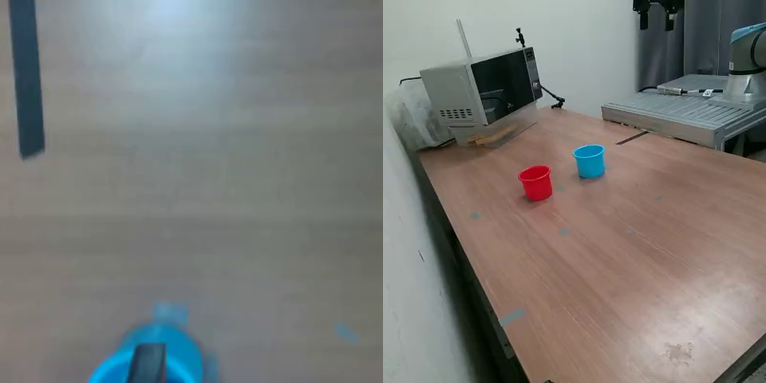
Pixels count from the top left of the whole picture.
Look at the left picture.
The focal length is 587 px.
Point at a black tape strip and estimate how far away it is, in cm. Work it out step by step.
Location: (26, 64)
Edges: (12, 64), (39, 62)
Size in the image = √((39 - 12)² + (64 - 62)²) = 27 px
Real size ≈ 2.4 cm
Distance = focal length · real size / size in the image = 587 · 2.4 / 27 = 52.2 cm
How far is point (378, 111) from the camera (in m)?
0.51
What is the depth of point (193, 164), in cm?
52.6
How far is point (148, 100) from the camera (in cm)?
52.0
